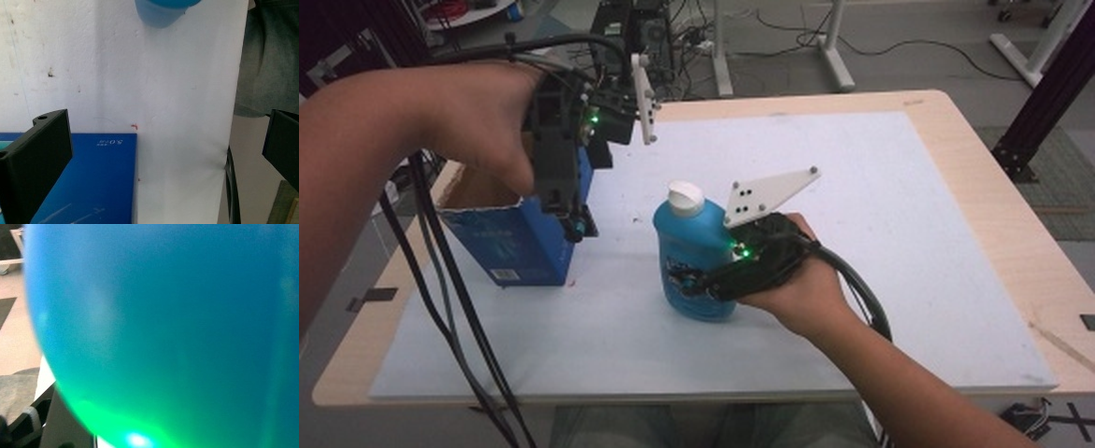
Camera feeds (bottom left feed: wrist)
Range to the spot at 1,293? Around 59.4 in
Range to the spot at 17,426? Around 2.8 in
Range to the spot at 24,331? Around 47.1 in
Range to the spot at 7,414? Around 10.2 in
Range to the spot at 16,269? Around 70.7 in
